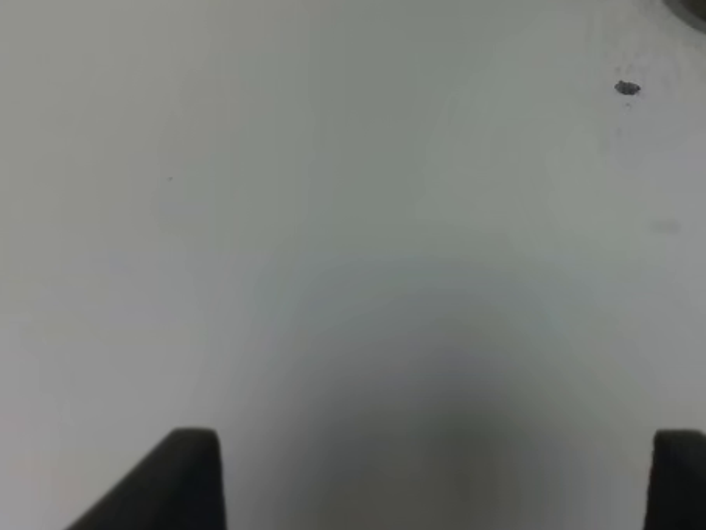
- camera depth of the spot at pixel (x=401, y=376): 0.356 m
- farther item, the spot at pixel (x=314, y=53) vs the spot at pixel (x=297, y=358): The spot at pixel (x=314, y=53)
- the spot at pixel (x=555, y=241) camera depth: 0.387 m
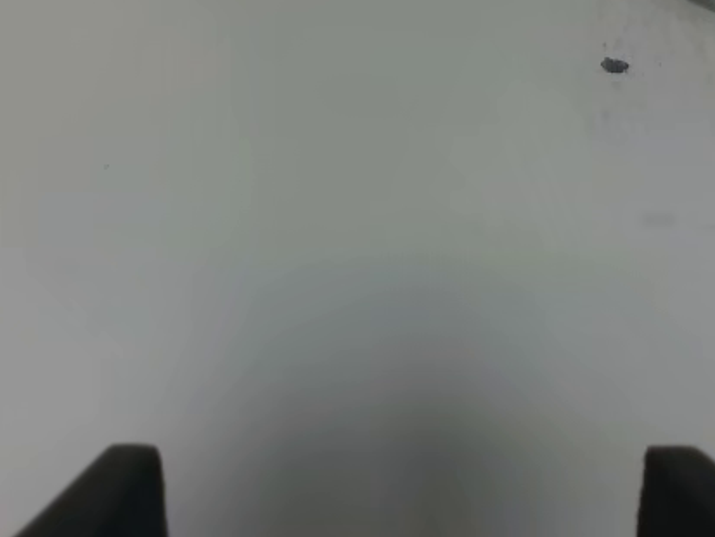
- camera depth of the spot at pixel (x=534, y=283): 0.381 m
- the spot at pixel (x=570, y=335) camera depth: 0.370 m
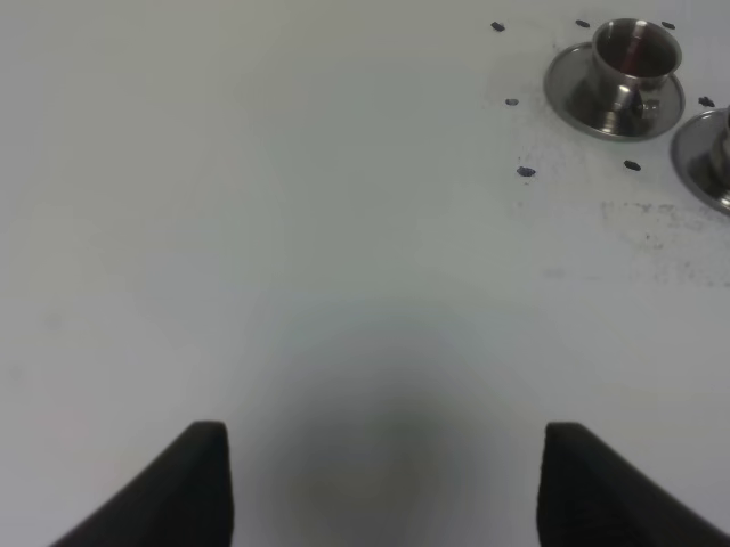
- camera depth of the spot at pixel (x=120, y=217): 0.406 m
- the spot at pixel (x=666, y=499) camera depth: 0.094 m
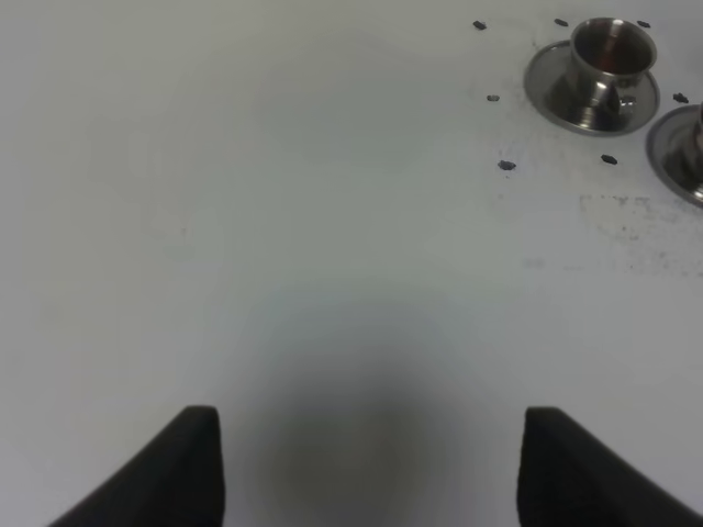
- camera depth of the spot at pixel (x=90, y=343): 0.356 m
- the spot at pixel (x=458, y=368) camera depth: 0.359 m
